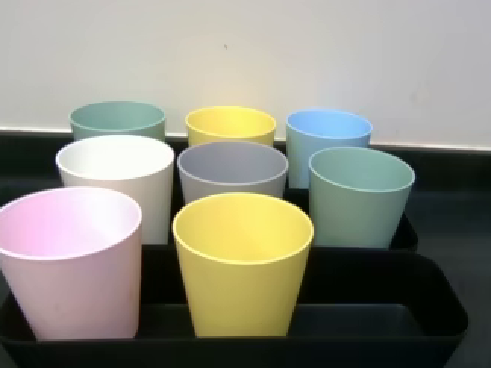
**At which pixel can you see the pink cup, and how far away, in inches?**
(65, 265), 9.1 inches

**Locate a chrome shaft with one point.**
The camera can't see the chrome shaft from here.

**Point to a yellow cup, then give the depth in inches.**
(243, 265), 9.5 inches

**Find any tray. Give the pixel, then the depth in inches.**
(279, 356), 10.7 inches

